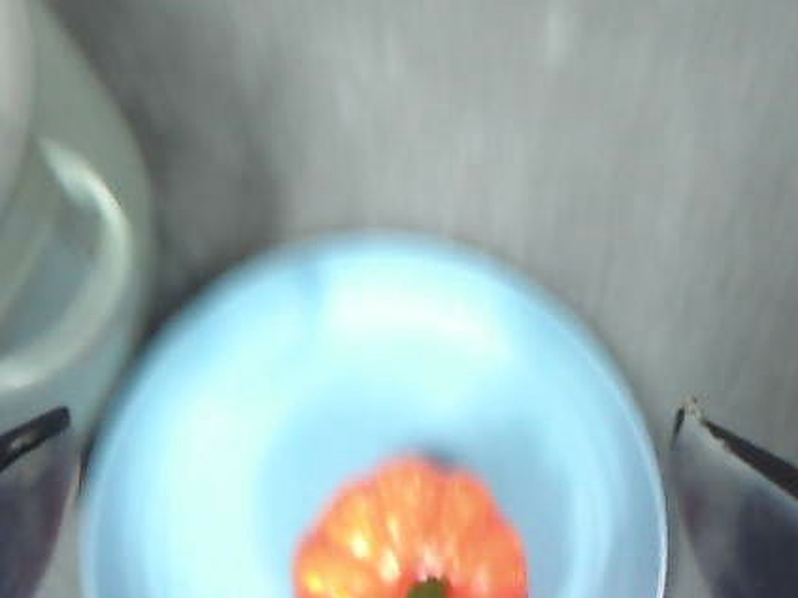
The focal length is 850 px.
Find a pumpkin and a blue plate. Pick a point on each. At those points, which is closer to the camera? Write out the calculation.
Pumpkin: at (410, 566), depth ≈ 25.7 cm
Blue plate: at (338, 355), depth ≈ 34.3 cm
Comparison: 25.7 < 34.3
Answer: pumpkin
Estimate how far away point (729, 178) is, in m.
0.368
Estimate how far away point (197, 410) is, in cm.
33.3
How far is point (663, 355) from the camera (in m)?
0.338
